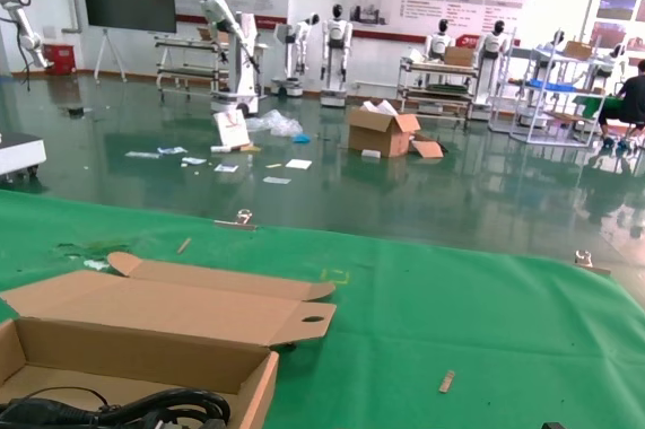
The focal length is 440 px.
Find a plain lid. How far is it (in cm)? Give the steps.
Location: (81, 296)
Edge pixels: (15, 289), (326, 327)
Apparent size = sqrt((326 - 15)^2 + (327 - 289)^2) = 313 px
Actual size ≈ 31.8 cm
Distance = focal length * actual size / apparent size = 440 * 31.8 / 313 = 44.7 cm
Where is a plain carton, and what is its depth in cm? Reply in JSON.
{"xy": [145, 333], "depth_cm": 39.4}
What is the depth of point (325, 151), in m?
4.161
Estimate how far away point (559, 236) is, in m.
2.937
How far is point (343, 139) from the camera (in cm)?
462.8
